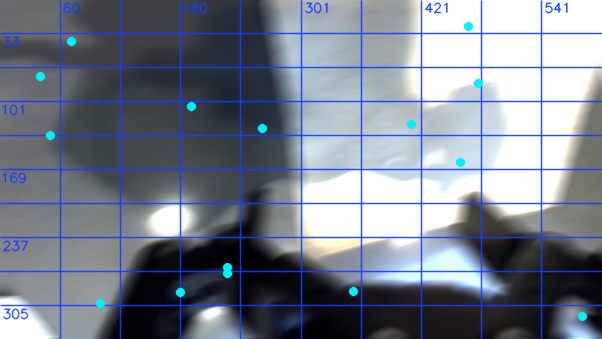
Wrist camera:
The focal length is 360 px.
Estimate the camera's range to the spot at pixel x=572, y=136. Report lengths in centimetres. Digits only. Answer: 17.4
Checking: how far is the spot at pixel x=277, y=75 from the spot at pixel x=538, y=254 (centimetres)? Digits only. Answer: 10.9
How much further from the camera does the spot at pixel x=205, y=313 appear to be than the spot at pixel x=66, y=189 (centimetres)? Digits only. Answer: 5.0
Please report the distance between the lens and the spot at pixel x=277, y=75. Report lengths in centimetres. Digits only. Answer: 14.4
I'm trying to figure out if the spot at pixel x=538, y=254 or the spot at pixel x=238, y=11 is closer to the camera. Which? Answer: spot at pixel x=538, y=254
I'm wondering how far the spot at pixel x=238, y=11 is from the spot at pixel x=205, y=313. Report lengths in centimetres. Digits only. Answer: 16.4
